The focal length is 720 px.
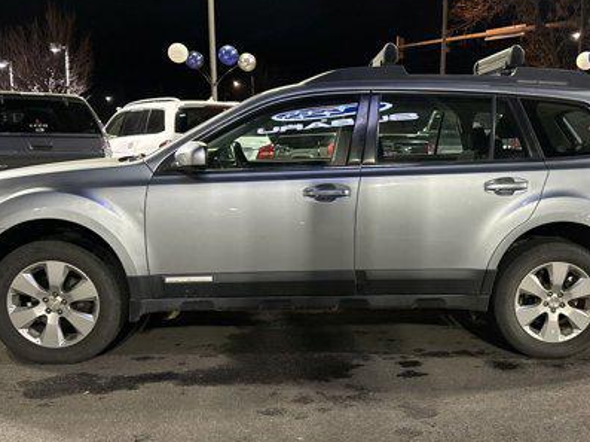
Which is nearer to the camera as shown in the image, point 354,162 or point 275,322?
point 354,162

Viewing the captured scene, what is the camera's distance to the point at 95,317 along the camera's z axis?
188 inches

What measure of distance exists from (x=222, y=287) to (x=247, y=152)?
0.90 metres

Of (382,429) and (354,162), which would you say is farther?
(354,162)

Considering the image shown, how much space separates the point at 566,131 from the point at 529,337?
4.67 ft

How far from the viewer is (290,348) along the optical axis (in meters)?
5.10

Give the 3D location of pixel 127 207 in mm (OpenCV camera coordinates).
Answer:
(-1061, -83, 4690)

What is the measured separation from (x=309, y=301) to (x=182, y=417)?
1193 mm

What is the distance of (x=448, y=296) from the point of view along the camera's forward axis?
187 inches

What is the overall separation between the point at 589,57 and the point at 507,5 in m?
8.95

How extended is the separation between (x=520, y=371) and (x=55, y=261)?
3085 mm

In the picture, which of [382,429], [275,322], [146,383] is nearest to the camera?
[382,429]

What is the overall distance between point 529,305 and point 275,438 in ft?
6.86

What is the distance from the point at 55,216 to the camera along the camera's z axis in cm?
471

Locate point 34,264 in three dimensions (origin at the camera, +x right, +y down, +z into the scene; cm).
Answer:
(-166, 28, 476)

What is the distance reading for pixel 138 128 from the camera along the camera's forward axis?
1361cm

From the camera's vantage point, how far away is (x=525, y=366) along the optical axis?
184 inches

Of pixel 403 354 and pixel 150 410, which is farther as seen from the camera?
pixel 403 354

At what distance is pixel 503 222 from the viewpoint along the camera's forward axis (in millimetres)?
4639

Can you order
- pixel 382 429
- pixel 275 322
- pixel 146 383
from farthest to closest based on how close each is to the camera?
pixel 275 322
pixel 146 383
pixel 382 429

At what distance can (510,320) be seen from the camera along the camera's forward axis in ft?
15.6

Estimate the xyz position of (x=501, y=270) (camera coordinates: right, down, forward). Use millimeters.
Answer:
(1392, 330, 4772)

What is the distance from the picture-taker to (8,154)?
9.37 metres
